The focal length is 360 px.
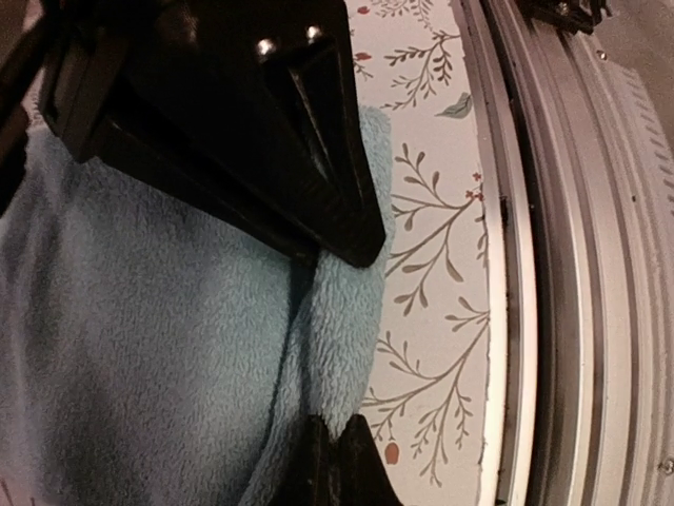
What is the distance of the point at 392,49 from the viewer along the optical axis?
6.76 inches

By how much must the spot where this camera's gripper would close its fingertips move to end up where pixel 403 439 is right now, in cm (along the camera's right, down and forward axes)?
(2.5, 1.7, 2.2)

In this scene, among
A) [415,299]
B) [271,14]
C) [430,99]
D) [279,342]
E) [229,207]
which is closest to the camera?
[271,14]

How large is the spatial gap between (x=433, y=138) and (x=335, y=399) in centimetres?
11.9

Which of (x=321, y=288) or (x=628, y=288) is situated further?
(x=628, y=288)

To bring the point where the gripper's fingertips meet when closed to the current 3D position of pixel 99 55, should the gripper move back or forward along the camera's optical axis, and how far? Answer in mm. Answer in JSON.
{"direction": "back", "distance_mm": 38}

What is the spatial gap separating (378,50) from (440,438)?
0.184 meters

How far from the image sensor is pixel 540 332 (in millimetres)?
153

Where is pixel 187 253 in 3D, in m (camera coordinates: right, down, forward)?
(-0.051, 0.002, 0.118)

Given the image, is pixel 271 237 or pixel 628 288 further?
pixel 628 288

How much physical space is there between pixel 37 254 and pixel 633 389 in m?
0.280

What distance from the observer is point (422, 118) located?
0.519ft

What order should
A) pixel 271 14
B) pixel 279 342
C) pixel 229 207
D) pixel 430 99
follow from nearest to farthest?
pixel 271 14 < pixel 229 207 < pixel 279 342 < pixel 430 99

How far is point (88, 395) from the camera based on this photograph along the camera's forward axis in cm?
10.1

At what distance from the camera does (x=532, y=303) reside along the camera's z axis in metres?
0.154

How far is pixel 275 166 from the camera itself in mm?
72

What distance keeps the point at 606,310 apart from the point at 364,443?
139mm

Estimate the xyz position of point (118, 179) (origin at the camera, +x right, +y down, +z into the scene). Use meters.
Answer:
(-0.087, -0.028, 0.126)

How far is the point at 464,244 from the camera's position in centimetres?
14.0

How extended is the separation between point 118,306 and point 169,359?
2.8 cm

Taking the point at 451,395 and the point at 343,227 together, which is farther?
the point at 451,395

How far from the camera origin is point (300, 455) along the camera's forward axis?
0.234ft

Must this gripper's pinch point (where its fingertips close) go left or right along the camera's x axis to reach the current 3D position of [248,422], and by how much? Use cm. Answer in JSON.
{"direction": "left", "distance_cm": 2.7}

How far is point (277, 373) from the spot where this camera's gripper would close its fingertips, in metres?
0.026

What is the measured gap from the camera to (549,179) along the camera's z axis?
0.164 metres

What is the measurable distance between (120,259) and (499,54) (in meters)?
0.241

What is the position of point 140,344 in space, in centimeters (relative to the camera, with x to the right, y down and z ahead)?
(-6.7, 3.3, 10.9)
